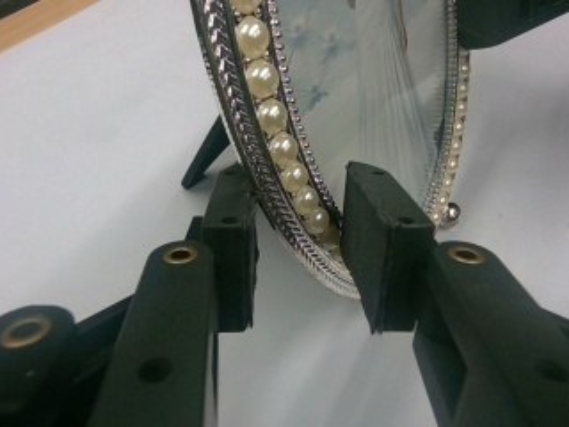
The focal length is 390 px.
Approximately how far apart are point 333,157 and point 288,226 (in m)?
0.029

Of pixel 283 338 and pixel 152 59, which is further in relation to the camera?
pixel 152 59

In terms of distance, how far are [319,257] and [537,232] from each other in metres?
0.134

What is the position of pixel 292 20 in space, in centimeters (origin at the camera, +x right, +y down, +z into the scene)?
(0.2, -4.9, 9.9)

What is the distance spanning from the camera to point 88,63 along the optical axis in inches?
10.86

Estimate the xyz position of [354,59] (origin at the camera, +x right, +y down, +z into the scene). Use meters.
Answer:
(0.021, -0.045, 0.114)

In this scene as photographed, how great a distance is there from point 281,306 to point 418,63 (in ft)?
0.353

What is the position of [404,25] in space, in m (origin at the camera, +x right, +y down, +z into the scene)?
(0.040, -0.063, 0.130)

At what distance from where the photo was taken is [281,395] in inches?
5.50

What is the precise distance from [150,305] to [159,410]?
20 millimetres

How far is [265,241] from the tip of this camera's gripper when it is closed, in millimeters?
75

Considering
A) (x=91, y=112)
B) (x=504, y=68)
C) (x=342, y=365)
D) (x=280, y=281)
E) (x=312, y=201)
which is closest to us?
(x=312, y=201)

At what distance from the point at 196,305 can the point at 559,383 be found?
0.052m

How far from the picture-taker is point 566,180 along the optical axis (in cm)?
20.2

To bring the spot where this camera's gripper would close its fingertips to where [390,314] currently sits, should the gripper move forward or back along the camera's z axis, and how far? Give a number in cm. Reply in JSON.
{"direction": "back", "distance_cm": 2.3}

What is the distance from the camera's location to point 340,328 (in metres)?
0.155

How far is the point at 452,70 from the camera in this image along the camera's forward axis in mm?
154

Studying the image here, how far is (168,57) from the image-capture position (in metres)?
0.279

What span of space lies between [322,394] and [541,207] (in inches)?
5.57

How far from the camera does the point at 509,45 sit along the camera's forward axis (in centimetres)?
28.6

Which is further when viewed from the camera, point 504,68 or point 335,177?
point 504,68

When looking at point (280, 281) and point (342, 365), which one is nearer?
point (342, 365)

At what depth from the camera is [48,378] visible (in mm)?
50

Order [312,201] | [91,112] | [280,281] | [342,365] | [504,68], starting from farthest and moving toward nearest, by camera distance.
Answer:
[504,68]
[91,112]
[280,281]
[342,365]
[312,201]

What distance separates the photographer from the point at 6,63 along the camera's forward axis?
10.86 inches

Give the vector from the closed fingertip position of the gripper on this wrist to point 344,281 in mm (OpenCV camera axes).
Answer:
(15, 24, 4)

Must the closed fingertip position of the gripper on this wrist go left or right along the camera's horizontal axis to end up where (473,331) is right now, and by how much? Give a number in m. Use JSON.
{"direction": "right", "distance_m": 0.027}
